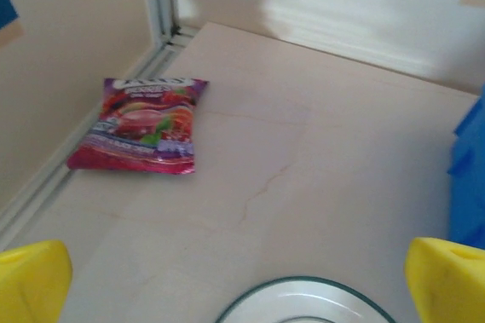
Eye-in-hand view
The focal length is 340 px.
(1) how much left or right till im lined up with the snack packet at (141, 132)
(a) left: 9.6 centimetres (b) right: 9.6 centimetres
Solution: (a)
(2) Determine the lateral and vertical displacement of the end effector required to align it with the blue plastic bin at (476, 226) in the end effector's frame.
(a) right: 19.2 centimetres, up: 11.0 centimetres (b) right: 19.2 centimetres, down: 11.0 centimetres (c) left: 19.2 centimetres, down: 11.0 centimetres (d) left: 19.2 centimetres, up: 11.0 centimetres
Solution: (b)
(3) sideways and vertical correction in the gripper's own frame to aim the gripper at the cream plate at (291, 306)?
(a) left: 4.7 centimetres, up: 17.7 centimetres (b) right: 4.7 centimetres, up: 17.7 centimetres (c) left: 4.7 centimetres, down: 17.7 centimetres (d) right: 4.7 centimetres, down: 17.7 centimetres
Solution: (d)
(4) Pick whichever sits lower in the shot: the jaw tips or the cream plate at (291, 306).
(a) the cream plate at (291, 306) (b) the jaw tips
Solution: (a)
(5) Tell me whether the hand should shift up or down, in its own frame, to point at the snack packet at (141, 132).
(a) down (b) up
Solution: (a)
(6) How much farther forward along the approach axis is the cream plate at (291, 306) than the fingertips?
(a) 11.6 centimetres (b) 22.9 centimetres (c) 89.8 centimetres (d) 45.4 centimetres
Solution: (a)
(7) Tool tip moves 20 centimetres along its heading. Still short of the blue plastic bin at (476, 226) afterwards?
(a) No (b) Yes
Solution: (a)
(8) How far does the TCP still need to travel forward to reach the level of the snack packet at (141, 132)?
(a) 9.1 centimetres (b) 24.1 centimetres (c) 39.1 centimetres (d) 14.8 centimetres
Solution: (b)
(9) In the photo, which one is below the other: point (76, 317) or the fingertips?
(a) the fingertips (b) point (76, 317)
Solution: (b)
